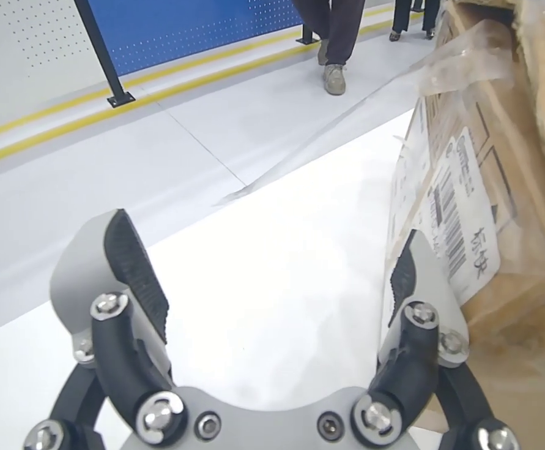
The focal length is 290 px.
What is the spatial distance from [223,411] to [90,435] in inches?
1.69

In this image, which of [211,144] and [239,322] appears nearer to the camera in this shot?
[239,322]

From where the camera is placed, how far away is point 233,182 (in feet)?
3.95

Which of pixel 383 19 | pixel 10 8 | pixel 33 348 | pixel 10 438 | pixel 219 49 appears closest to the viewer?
pixel 10 438

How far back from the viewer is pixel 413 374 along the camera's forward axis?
70 mm

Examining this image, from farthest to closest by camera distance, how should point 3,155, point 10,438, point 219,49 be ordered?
point 219,49, point 3,155, point 10,438

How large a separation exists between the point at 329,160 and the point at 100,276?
0.29 metres

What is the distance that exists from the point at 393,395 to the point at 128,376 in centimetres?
6.2

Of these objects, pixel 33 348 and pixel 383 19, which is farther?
pixel 383 19

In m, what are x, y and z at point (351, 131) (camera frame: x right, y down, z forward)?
(0.375, -0.441, 1.381)

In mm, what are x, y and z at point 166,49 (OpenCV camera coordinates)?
(-625, -1033, 1671)

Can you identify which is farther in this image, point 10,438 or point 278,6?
point 278,6

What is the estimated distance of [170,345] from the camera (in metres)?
0.21

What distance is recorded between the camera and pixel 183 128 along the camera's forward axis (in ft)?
4.89

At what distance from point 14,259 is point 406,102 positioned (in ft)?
6.22

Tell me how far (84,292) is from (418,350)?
0.309 feet

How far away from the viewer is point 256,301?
23.2 cm

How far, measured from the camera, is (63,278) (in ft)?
0.27

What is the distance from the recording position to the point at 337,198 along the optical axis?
11.67 inches

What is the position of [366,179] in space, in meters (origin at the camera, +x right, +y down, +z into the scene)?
(0.100, -0.049, 0.311)

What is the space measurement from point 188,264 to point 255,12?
6.912ft

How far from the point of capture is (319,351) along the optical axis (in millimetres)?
207

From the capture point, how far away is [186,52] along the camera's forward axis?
1.74 metres
